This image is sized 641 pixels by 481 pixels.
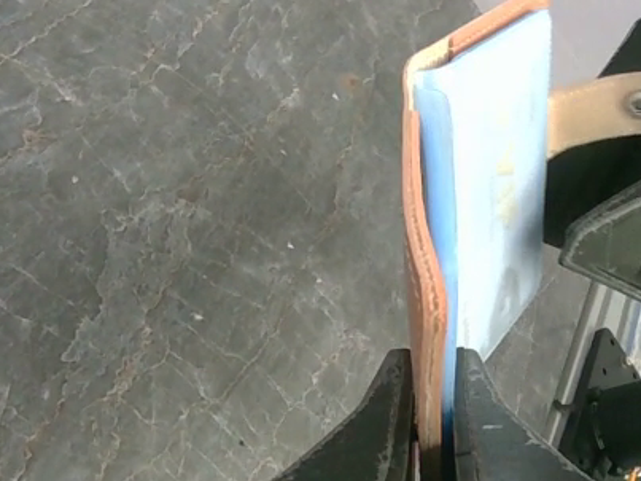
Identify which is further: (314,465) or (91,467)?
(91,467)

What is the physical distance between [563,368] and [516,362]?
2.54 inches

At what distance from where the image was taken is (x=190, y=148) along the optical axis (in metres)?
0.352

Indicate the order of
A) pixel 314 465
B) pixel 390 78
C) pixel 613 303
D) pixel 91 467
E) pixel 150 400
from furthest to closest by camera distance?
pixel 613 303 → pixel 390 78 → pixel 150 400 → pixel 91 467 → pixel 314 465

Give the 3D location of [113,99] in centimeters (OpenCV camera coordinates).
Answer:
(-9.1, -6.3, 33.5)

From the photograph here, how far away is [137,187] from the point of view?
0.324 m

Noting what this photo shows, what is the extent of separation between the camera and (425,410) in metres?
0.100

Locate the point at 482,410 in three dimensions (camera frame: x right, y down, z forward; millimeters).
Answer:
(25, 26, 101)

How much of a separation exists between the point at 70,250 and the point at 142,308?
35 mm

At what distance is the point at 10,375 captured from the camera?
0.259 m

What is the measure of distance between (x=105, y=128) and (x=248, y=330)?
10.9cm

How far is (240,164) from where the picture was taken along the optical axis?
37.0 cm

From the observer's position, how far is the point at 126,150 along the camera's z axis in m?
0.328

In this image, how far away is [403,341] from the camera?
39.8cm

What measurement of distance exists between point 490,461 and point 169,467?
22.4cm

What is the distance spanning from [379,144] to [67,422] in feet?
0.873

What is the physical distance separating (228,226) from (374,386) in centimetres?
24.1

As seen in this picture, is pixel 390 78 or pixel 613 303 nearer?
pixel 390 78

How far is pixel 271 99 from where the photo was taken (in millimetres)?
404

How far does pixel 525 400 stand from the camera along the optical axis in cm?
45.8

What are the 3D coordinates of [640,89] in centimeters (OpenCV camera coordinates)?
(11.5, -5.5, 23.4)

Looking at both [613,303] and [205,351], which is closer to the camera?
[205,351]

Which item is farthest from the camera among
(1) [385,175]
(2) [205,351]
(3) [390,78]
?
(3) [390,78]
